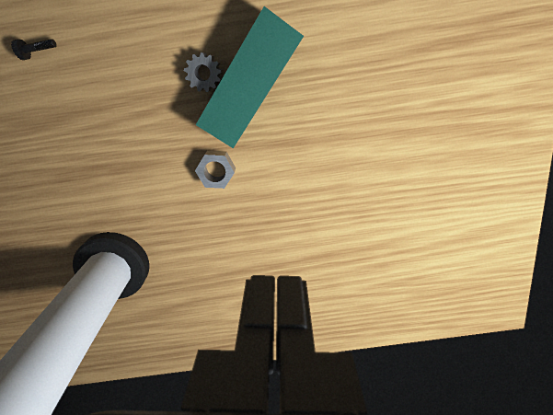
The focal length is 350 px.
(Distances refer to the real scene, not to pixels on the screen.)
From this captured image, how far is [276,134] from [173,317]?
294 mm

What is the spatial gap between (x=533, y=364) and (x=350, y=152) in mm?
1636

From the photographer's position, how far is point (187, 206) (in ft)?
1.415

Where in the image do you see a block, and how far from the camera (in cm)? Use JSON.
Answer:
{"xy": [249, 77], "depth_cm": 33.5}

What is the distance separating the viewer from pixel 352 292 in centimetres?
48.8

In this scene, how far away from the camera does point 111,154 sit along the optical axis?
0.403 meters

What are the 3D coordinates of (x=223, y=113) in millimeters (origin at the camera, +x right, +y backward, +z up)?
(-53, -347, 93)

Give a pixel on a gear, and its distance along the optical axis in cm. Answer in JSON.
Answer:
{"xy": [195, 74], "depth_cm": 35.7}

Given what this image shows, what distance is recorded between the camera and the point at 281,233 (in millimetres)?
450

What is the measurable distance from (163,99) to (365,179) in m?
0.251

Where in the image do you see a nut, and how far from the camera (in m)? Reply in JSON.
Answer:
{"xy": [211, 178], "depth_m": 0.405}

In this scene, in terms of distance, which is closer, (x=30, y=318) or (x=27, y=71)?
(x=27, y=71)

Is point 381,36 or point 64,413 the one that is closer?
point 381,36

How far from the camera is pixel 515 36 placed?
1.209 feet

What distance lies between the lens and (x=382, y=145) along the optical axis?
41.0 cm

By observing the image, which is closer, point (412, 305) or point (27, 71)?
point (27, 71)

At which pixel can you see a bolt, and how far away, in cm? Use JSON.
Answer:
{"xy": [29, 48], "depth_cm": 34.6}

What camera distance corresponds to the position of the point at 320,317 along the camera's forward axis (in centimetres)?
50.3

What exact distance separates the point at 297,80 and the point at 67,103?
252mm

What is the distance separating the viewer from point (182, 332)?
0.507 m

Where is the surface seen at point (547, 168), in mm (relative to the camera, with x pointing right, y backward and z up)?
(328, -427, 47)
